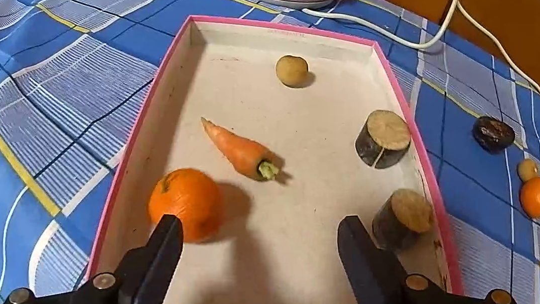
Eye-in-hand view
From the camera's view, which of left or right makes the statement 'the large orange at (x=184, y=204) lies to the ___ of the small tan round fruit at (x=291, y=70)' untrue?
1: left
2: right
2
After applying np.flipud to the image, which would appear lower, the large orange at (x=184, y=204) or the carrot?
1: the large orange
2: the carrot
2
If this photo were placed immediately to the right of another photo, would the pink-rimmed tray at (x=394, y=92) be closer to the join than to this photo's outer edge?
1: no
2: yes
1
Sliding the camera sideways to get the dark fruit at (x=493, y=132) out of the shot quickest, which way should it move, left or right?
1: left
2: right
1
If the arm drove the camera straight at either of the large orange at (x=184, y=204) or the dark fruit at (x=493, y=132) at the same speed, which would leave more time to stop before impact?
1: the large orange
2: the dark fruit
2
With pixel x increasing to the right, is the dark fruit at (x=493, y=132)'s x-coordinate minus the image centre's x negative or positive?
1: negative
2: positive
2
